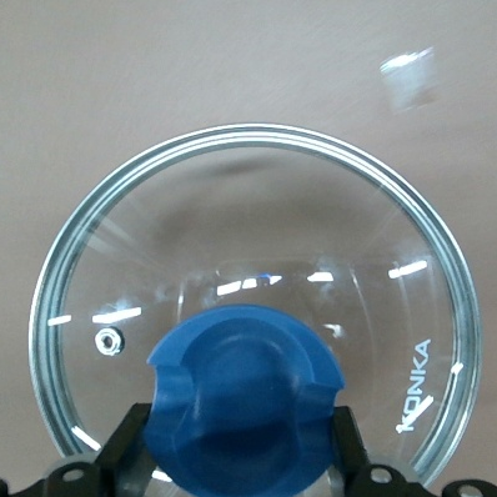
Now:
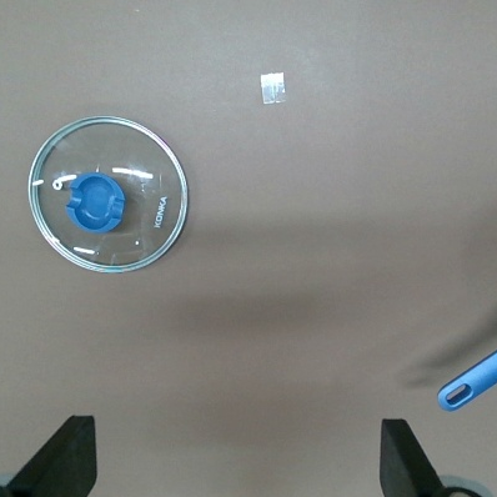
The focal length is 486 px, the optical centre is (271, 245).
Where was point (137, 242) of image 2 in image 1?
hidden
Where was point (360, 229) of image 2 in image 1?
out of view
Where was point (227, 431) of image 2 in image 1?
out of view
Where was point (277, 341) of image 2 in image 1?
out of view
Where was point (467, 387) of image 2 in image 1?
out of view
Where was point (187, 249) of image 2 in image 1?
hidden
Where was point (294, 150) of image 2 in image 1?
[456, 191]
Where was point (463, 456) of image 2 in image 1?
out of view
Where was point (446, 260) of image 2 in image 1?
out of view
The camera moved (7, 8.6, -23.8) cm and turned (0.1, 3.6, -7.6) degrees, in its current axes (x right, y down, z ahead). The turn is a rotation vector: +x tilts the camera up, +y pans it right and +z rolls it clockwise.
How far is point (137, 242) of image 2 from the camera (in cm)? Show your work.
In image 1: hidden, so can't triangulate
Depth ≈ 54.7 cm
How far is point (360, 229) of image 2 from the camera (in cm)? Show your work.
In image 1: out of view, so can't triangulate
Depth ≈ 55.5 cm
